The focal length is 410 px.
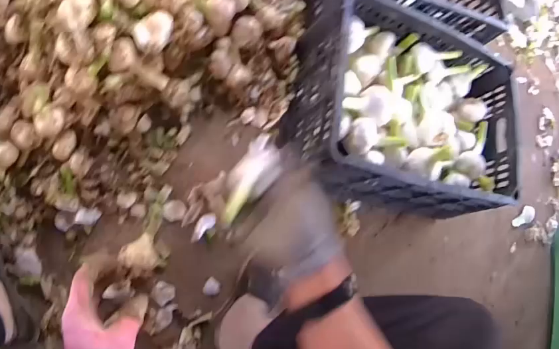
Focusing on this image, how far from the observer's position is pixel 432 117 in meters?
0.699

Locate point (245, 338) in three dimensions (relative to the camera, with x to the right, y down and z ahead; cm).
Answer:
(-4.8, 28.5, 66.0)

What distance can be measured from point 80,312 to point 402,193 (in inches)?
22.30

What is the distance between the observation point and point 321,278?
415 mm

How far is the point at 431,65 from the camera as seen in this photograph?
70.9 centimetres

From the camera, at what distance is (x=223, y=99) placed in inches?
28.88

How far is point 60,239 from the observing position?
61.0 centimetres

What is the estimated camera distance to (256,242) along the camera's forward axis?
451 millimetres

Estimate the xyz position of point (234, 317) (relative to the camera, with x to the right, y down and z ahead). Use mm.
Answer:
(-64, 233, 631)

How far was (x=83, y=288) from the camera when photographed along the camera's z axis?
34.9 cm

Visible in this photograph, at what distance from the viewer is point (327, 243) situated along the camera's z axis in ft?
1.367

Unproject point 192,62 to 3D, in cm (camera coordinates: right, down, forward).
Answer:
(-15.6, -20.0, 70.4)

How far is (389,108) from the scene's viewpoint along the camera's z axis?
636 mm
